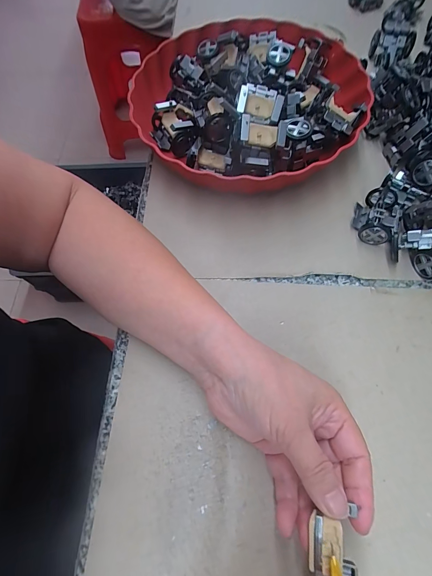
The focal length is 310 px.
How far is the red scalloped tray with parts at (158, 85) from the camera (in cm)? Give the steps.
Endpoints: (127, 99), (374, 99)
Actual span ≈ 27.1 cm
Span in the image = 374 − 127 = 247 px
Depth = focal length × actual span / span in the image = 310 × 27.1 / 247 = 34.0 cm
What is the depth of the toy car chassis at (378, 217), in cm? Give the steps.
Endpoints: (376, 187), (376, 246)
Actual span ≈ 5.6 cm
Span in the image = 246 − 187 = 59 px
Depth = focal length × actual span / span in the image = 310 × 5.6 / 59 = 29.4 cm
